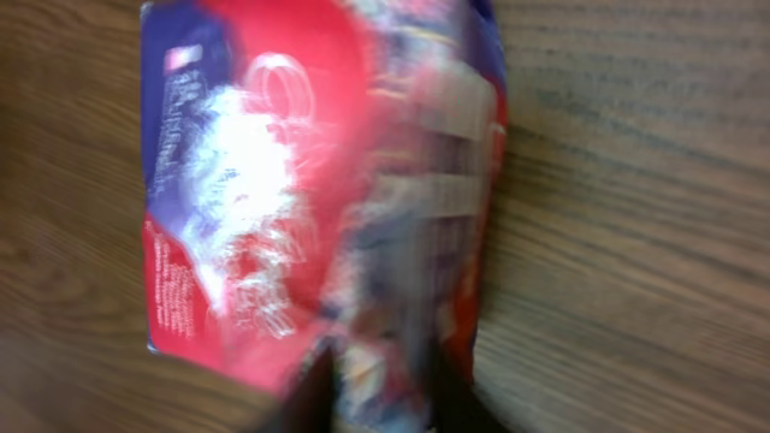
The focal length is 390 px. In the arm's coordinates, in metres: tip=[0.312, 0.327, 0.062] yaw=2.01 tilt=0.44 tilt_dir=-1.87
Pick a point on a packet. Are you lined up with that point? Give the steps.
Packet: pixel (325, 101)
Where the gripper would land: (438, 277)
Offset right in the picture ≈ -0.023 m
Offset up in the picture ≈ 0.064 m
Picture right, in the arm's axes = (cos(yaw), sin(yaw)) = (cos(2.01), sin(2.01)) = (-0.425, 0.905)
Picture up, in the arm's axes = (-sin(yaw), cos(yaw)) = (-0.905, -0.425)
Move = offset right * picture right + offset up * picture up = -0.023 * (-0.425, 0.905) + 0.064 * (-0.905, -0.425) = (-0.048, -0.048) m
Target = tip + move = (0.312, 0.327) + (-0.048, -0.048) = (0.264, 0.279) m
Length of the move = sqrt((-0.048)^2 + (-0.048)^2) = 0.068 m
Lined up (within 0.02 m)? 0.068 >= 0.02, so no
